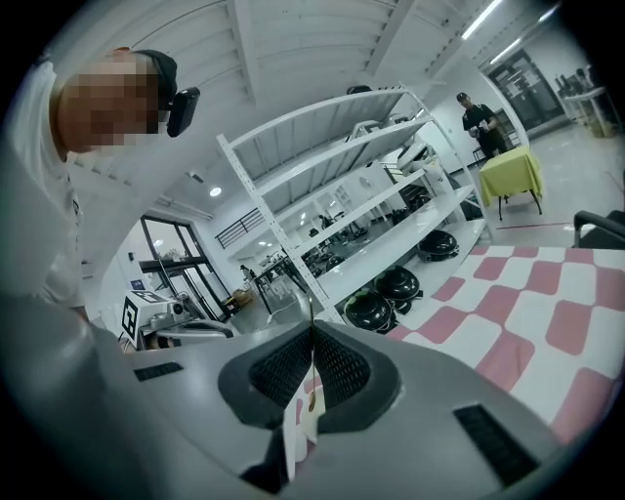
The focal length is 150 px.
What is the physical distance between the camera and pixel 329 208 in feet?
23.364

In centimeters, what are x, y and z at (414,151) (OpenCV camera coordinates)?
(89.4, -85.9, 102.0)

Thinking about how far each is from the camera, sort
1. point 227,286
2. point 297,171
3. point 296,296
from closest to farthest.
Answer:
point 297,171
point 296,296
point 227,286

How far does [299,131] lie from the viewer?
1.054m

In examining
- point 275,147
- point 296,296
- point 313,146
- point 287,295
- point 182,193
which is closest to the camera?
point 275,147

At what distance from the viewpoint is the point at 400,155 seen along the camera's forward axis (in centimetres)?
116.2

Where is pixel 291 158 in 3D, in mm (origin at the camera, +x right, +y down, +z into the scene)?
(-229, -950, 1409)

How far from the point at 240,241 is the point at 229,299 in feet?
8.779

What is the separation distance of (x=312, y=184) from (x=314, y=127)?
0.528 m

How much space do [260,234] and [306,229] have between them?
218.8 centimetres

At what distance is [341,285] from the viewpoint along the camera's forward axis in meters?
0.974

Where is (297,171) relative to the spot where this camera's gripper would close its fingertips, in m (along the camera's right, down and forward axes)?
(-0.089, -0.523, 0.727)

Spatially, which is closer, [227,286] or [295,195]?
[295,195]

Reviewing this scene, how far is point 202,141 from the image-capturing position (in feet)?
4.212

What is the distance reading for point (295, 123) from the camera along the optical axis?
935 millimetres

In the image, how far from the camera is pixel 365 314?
943 millimetres

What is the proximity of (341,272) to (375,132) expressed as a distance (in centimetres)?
114.9

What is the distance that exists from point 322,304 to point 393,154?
6266 mm

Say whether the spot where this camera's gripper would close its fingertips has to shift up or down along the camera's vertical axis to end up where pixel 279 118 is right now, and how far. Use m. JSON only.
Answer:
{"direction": "up", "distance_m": 0.967}

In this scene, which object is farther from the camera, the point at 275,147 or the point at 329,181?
the point at 329,181

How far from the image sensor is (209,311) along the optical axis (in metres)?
4.074

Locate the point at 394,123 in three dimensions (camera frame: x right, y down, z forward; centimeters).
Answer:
(84.7, -131.8, 116.3)

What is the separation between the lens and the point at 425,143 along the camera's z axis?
1011mm

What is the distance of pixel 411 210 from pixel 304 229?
5.578 m

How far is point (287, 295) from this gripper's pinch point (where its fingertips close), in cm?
314.9

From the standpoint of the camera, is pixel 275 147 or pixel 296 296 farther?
pixel 296 296

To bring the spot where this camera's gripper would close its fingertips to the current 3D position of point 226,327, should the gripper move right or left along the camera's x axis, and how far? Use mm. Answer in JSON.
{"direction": "left", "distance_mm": 113}
